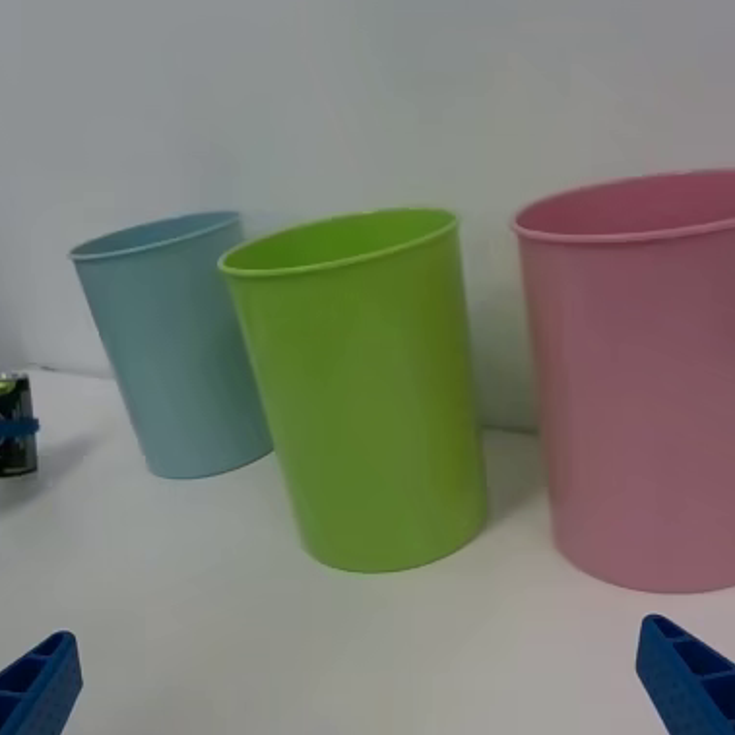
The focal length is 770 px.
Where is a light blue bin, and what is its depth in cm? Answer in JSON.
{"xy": [179, 344], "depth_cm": 65.4}
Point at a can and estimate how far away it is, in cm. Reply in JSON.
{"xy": [8, 460], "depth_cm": 77.5}
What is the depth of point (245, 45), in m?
0.626
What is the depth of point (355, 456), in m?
0.492
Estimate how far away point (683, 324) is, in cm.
36.3
